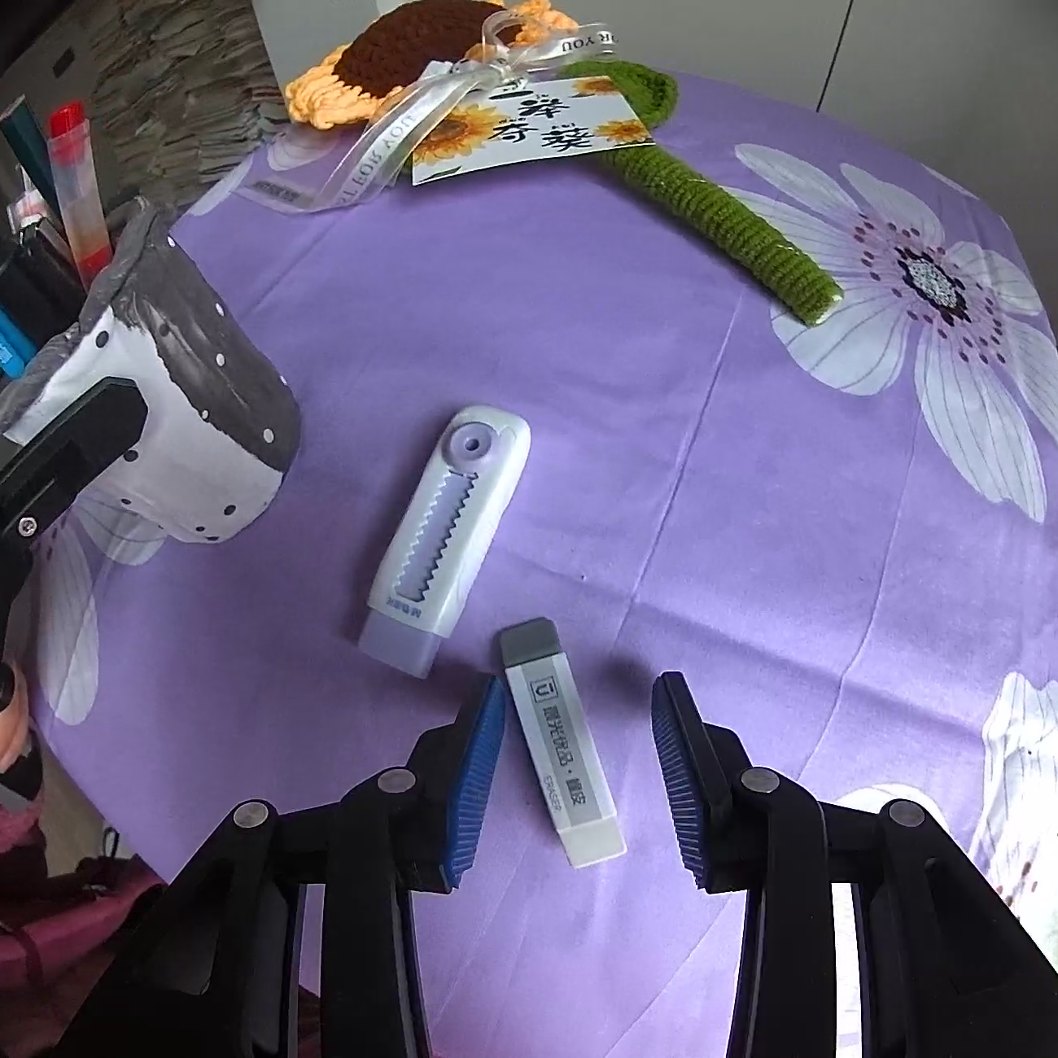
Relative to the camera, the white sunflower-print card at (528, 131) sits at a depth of 169 mm.
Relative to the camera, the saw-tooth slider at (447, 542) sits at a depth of 125 mm.
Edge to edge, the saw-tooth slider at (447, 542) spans 25 mm.
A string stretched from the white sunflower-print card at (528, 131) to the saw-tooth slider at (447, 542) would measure 198 mm.
